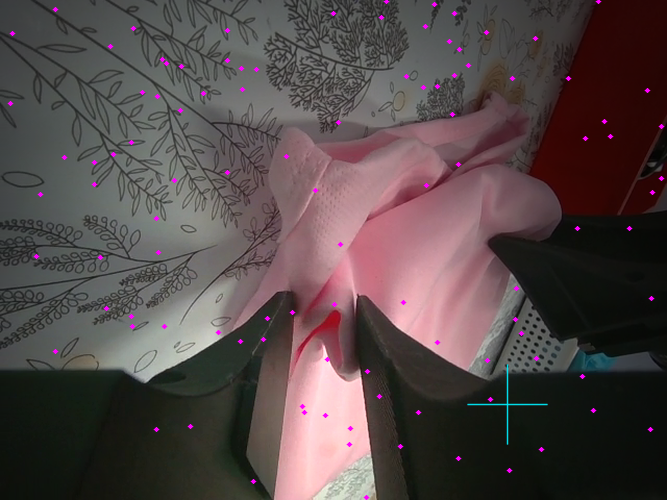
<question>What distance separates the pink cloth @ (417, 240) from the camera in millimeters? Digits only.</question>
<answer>185</answer>
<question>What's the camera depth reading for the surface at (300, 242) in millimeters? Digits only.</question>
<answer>140</answer>
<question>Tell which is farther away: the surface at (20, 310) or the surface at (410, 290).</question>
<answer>surface at (410, 290)</answer>
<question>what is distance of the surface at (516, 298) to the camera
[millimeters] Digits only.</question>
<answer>535</answer>
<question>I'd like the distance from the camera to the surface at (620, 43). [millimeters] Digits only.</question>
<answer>302</answer>
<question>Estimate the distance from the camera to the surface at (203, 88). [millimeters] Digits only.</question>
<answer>118</answer>
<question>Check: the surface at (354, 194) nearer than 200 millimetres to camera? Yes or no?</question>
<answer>yes</answer>
